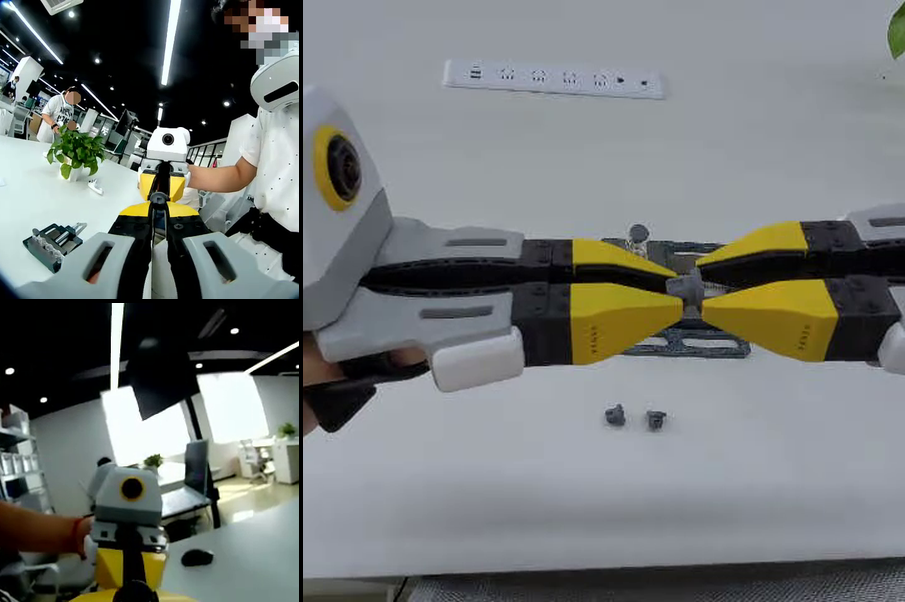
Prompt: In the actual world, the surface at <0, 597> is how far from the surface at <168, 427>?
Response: 4.43 m.

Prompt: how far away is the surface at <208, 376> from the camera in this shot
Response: 4.93 m.

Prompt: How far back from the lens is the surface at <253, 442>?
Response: 4.55 m.

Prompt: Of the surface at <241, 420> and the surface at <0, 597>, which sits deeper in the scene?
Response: The surface at <241, 420>.

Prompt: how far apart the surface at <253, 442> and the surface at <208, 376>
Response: 1.81 m.

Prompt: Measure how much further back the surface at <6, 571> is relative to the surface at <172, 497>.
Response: 0.39 m.

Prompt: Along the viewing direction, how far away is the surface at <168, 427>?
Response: 4.54 m.

